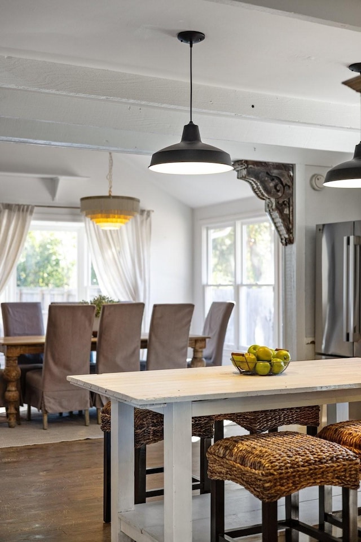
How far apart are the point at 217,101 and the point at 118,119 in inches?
36.1

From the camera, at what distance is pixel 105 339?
5.67 m

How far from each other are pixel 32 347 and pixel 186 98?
271 centimetres

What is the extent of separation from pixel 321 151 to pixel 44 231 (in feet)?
13.2

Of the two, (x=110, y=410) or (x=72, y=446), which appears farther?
(x=72, y=446)

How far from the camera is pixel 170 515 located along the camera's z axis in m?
2.48

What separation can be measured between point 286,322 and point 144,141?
217 centimetres

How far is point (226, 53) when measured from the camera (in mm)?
3654

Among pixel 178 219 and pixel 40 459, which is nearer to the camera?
pixel 40 459

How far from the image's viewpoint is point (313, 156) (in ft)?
20.2

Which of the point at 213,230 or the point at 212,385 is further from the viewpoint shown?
the point at 213,230

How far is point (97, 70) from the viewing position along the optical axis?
3.96 m

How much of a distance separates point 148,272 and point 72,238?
111 centimetres

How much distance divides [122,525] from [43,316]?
19.1 ft

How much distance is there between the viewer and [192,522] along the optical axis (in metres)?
2.69

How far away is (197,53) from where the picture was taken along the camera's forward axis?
365 cm

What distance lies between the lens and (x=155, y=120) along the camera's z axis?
507 cm

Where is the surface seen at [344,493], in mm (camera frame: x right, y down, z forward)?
(654, 885, 2584)

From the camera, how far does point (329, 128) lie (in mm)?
5156

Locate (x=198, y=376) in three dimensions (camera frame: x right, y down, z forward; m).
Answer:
(0.09, 0.49, 3.02)

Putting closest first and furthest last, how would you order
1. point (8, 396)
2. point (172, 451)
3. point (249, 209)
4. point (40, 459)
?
1. point (172, 451)
2. point (40, 459)
3. point (8, 396)
4. point (249, 209)

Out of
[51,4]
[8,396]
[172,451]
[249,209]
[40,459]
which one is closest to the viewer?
[172,451]

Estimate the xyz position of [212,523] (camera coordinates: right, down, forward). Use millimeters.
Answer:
(132, 1024, 2637)
